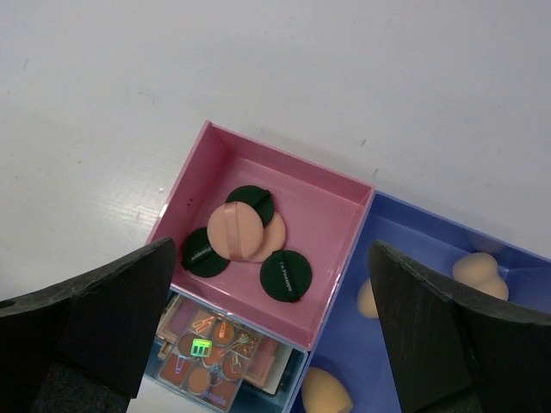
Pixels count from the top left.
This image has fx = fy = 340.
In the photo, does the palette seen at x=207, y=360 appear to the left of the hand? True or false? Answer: true
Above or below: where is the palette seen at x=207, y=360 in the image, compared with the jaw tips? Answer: below
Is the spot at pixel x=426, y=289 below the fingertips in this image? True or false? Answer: true
